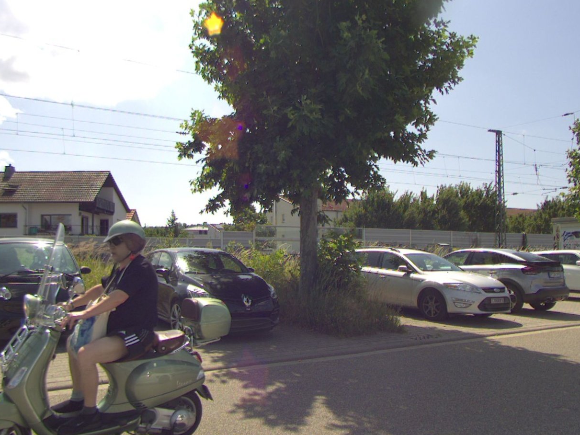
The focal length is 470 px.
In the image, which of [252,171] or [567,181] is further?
[567,181]

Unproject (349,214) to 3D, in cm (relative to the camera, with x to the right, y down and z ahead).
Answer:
(584, -28, 4768)

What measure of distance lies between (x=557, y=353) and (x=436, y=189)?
43820mm

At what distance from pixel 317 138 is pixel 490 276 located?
4615 millimetres

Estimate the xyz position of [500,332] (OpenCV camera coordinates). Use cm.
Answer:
(379, 201, 877)

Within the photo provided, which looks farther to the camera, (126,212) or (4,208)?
(126,212)

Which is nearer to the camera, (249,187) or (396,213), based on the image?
(249,187)

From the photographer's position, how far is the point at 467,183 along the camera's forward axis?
5366 centimetres

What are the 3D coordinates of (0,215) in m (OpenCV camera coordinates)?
(-28.71, -0.25, 44.75)

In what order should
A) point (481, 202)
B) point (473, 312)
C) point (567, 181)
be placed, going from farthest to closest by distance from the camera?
point (481, 202)
point (567, 181)
point (473, 312)

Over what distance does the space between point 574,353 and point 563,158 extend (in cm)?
1800

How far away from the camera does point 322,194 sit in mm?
10399

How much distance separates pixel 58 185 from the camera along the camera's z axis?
43179 millimetres

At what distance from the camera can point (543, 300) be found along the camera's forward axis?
12.6 m

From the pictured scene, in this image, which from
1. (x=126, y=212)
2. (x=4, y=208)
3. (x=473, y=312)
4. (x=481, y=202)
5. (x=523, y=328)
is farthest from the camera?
(x=126, y=212)

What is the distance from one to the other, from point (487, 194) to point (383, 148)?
47.3m

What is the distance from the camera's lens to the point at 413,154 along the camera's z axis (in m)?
9.31

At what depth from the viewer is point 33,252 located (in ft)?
26.1

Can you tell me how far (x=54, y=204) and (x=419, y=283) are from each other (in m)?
40.9

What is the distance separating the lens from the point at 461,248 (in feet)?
148

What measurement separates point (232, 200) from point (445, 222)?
39412 mm

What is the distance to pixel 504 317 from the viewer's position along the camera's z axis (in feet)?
33.8

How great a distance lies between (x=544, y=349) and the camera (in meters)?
7.37
